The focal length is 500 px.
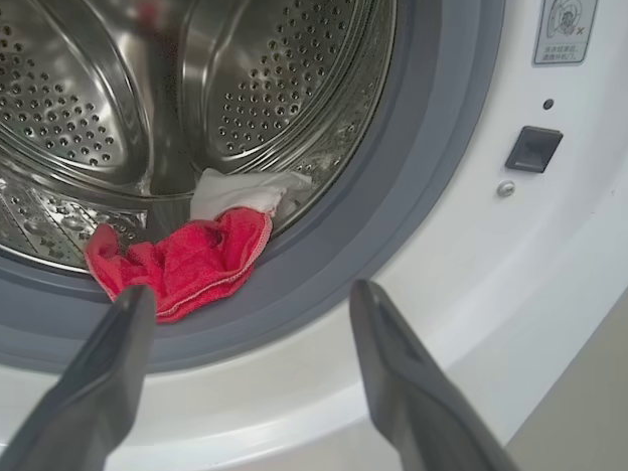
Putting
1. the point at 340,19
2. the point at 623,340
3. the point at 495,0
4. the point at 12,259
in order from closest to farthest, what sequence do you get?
the point at 495,0 → the point at 12,259 → the point at 340,19 → the point at 623,340

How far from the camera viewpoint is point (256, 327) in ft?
0.900

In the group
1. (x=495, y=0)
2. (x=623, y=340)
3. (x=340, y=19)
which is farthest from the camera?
(x=623, y=340)

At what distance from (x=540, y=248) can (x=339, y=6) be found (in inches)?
13.92

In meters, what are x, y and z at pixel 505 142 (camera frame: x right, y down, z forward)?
(0.090, -0.044, 0.241)

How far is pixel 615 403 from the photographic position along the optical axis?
790 mm

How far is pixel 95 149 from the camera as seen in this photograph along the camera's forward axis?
1.763 ft

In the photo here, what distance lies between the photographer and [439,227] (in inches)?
10.38

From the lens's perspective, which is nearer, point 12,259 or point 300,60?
point 12,259

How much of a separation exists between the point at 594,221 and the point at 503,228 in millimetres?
41

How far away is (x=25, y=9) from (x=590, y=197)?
1.665 feet

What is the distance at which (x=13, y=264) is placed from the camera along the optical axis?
28.6 centimetres

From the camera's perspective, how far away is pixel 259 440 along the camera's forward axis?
0.317m

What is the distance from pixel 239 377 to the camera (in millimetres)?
296

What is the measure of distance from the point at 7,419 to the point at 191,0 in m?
0.407

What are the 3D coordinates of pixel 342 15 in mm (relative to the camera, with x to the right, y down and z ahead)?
(31, -233, 516)

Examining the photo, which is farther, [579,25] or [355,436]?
[355,436]

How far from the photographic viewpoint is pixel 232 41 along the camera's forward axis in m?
0.507

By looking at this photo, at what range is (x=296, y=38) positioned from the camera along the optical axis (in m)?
0.522

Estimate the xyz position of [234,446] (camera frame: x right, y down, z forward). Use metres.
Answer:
(-0.051, 0.136, 0.315)

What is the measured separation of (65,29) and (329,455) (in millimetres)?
468

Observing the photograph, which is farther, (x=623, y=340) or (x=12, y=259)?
(x=623, y=340)

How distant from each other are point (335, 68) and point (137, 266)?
345mm
